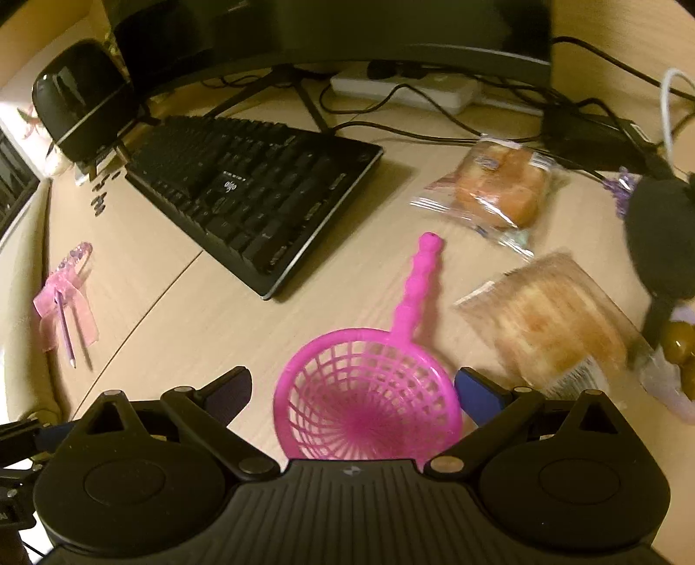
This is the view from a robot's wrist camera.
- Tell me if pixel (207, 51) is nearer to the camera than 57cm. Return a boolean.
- true
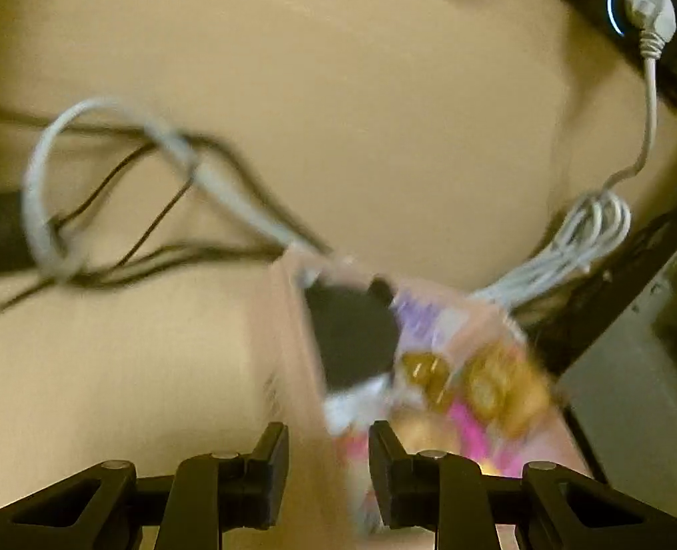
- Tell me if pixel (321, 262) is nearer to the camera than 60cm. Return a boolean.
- true
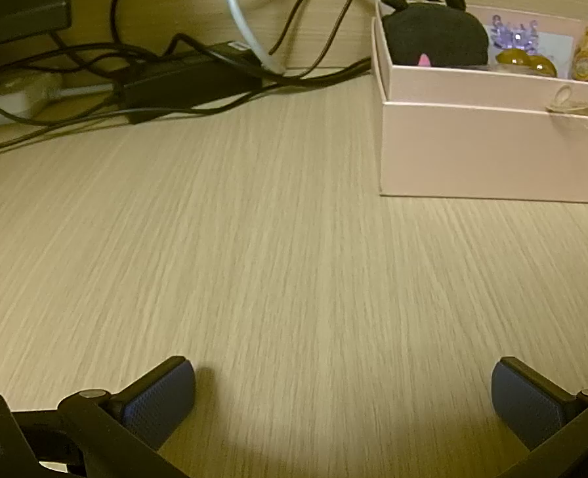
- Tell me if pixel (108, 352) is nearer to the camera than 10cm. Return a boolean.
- false
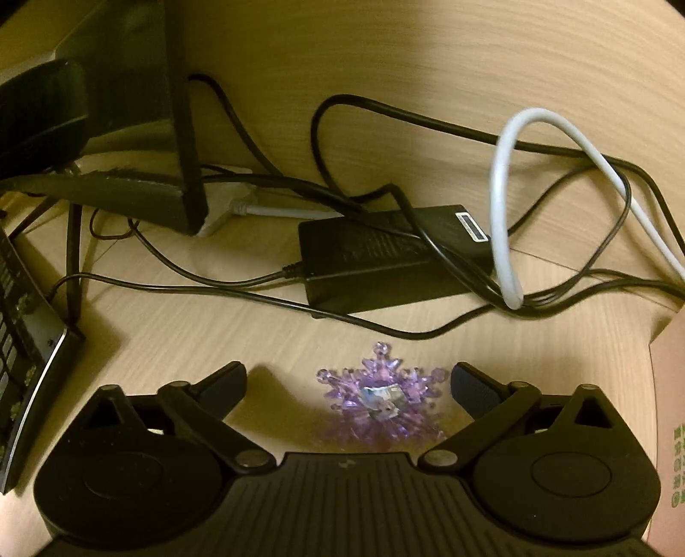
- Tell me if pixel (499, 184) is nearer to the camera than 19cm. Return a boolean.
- true
